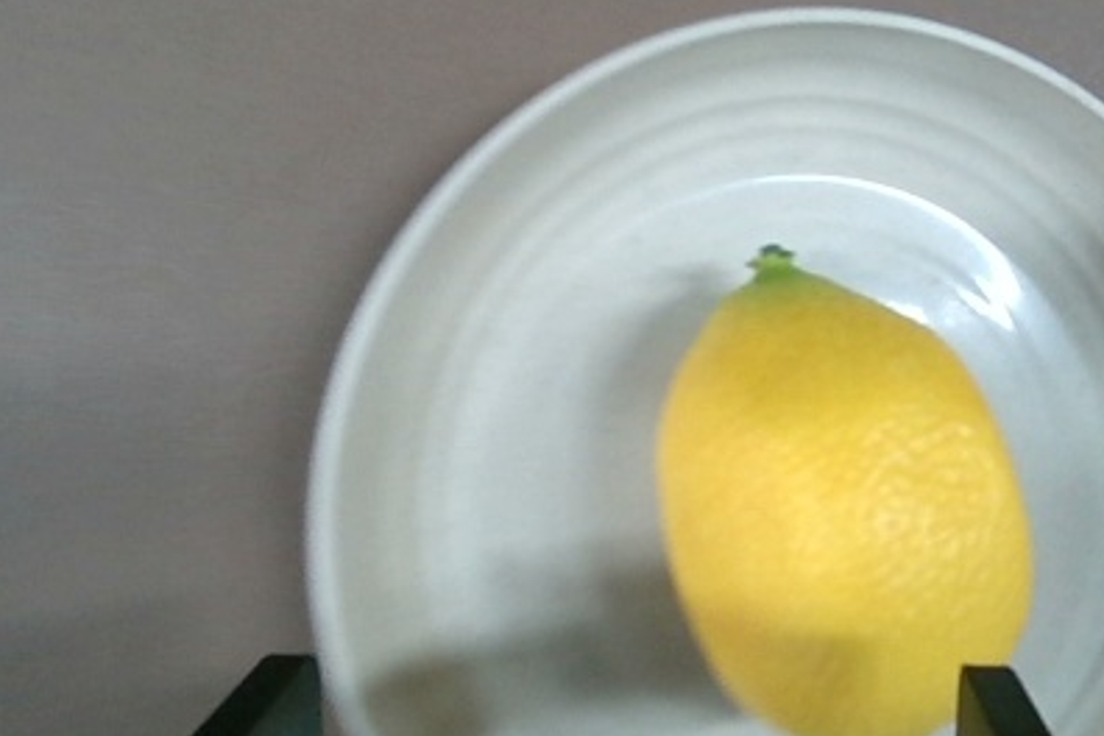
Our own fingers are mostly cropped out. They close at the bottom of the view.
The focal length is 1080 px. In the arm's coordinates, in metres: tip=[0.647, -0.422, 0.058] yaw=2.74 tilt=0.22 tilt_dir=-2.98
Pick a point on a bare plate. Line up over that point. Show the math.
Bare plate: at (536, 720)
Going straight down, the gripper lands at: (608, 628)
Offset right in the picture ≈ -0.014 m
Offset up in the picture ≈ -0.017 m
Picture right, in the arm's axes = (cos(yaw), sin(yaw)) = (cos(2.74), sin(2.74)) = (-0.920, 0.391)
Picture up, in the arm's axes = (-sin(yaw), cos(yaw)) = (-0.391, -0.920)
Move = offset right · picture right + offset up · picture up = -0.014 · (-0.920, 0.391) + (-0.017) · (-0.391, -0.920) = (0.020, 0.010) m
Target = tip + move = (0.647, -0.422) + (0.020, 0.010) = (0.667, -0.412) m
Distance to move = √(0.020² + 0.010²) = 0.022 m
Already lined up (within 0.02 m)? 0.022 ≥ 0.02, so no
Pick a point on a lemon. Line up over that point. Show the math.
Lemon: at (846, 519)
Going straight down, the gripper lands at: (608, 628)
Offset right in the picture ≈ 0.033 m
Offset up in the picture ≈ 0.028 m
Picture right, in the arm's axes = (cos(yaw), sin(yaw)) = (cos(2.74), sin(2.74)) = (-0.920, 0.391)
Picture up, in the arm's axes = (-sin(yaw), cos(yaw)) = (-0.391, -0.920)
Move = offset right · picture right + offset up · picture up = 0.033 · (-0.920, 0.391) + 0.028 · (-0.391, -0.920) = (-0.041, -0.013) m
Target = tip + move = (0.647, -0.422) + (-0.041, -0.013) = (0.606, -0.435) m
Distance to move = √((-0.041)² + (-0.013)²) = 0.043 m
Already lined up (within 0.02 m)? 0.043 ≥ 0.02, so no
